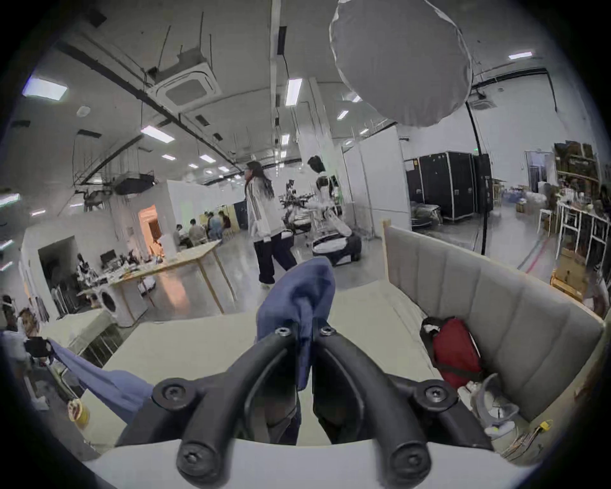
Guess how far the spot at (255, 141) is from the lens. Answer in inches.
300.7in.

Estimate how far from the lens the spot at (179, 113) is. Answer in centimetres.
292.3cm.

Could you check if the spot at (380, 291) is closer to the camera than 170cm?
Yes.

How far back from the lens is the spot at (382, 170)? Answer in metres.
2.526m.

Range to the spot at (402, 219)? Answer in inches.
95.7in.

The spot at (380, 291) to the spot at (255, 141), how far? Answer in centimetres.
897.9cm.

